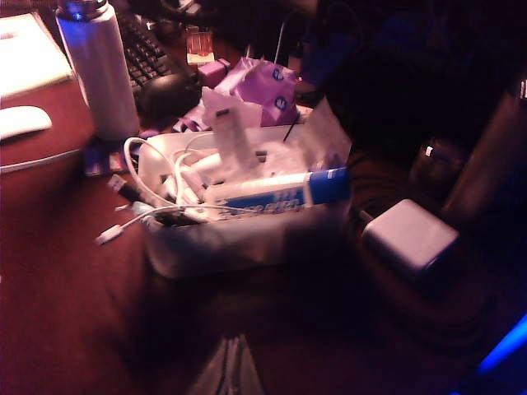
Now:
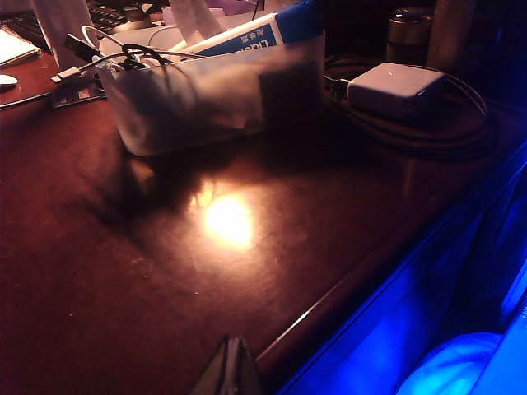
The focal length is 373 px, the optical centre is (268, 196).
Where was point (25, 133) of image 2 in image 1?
[59, 212]
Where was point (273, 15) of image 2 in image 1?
[307, 177]
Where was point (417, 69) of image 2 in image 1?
[435, 221]
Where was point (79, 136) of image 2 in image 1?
hidden
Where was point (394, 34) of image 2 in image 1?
[421, 162]
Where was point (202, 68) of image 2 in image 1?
[235, 227]
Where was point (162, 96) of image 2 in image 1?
[193, 242]
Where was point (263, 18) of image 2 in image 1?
[298, 178]
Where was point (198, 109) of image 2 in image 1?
[224, 250]
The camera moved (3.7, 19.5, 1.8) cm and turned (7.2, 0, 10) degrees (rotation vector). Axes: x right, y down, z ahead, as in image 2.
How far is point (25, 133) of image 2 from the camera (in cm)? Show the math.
Match in image 1: (59, 212)
Lens distortion: small
Corrected for the turn = (59, 212) rotated by (-7.2, 0, -10) degrees = (65, 296)
Parallax in y = 296 - 133 = 163 px
Pixels from centre = 296 - 196 = 100 px
Depth = (focal length * move down - pixels from centre * move ahead) / parallax = (373 * 19.5 - 100 * 1.8) / 163 = (7273.5 - 180) / 163 = 7093.5 / 163 = 43.5 cm
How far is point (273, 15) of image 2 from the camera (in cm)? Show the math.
Match in image 1: (307, 177)
Lens distortion: small
Corrected for the turn = (307, 177) rotated by (-7.2, 0, -10) degrees = (307, 217)
Parallax in y = 217 - 15 = 202 px
Pixels from centre = 217 - 196 = 21 px
Depth = (focal length * move down - pixels from centre * move ahead) / parallax = (373 * 19.5 - 21 * 1.8) / 202 = (7273.5 - 37.8) / 202 = 7235.7 / 202 = 35.8 cm
